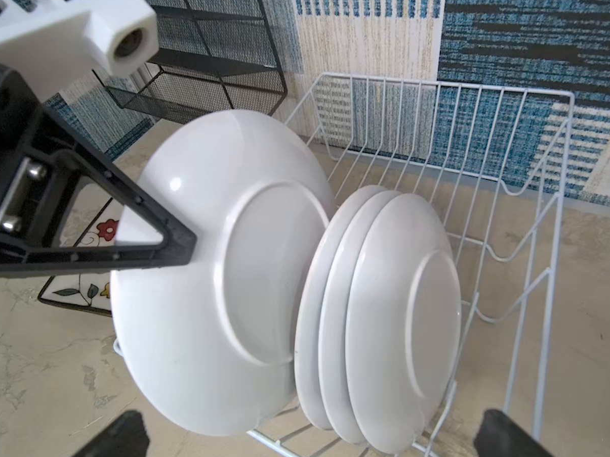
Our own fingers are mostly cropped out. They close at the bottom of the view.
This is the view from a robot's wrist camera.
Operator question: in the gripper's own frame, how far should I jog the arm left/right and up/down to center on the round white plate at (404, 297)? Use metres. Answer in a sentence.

In the gripper frame, pointing the fingers straight at the round white plate at (404, 297) calls for a shift of 0.060 metres to the right and 0.046 metres down.

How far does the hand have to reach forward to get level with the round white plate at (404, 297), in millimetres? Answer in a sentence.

The approach depth from the fingertips to the round white plate at (404, 297) is about 127 millimetres.

